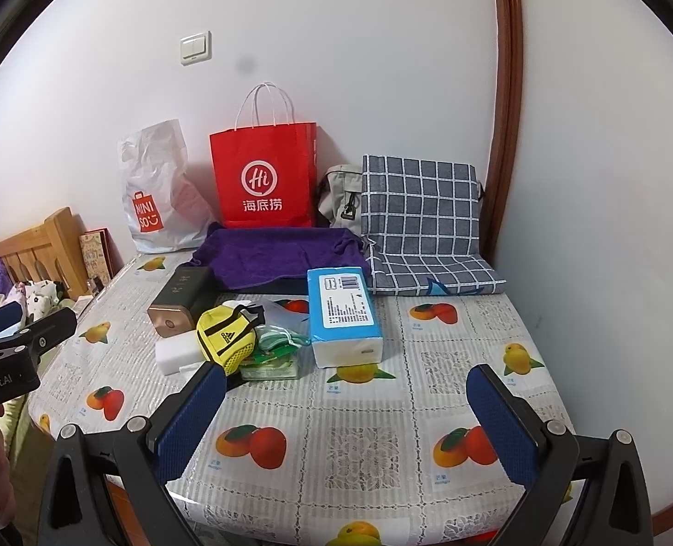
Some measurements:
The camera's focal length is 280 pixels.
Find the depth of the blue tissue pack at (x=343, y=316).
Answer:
Approximately 0.363 metres.
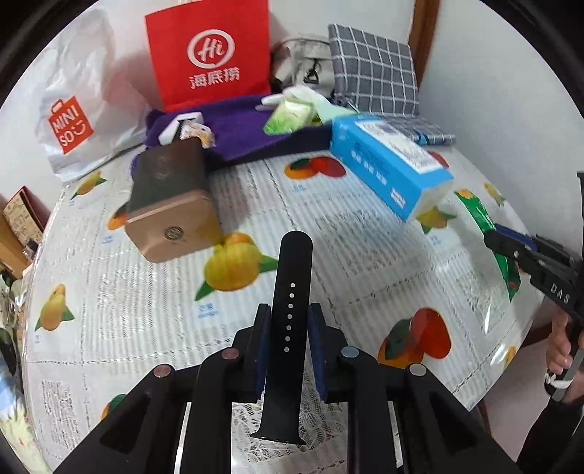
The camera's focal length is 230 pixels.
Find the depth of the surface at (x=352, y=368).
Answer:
Approximately 0.069 metres.
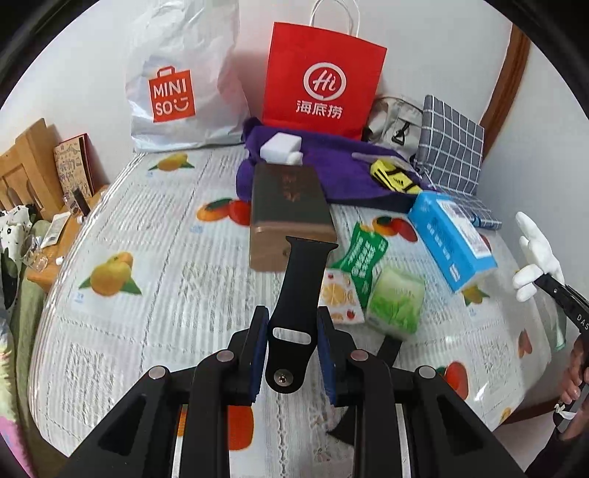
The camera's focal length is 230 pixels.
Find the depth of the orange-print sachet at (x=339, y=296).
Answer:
Approximately 0.220 metres.
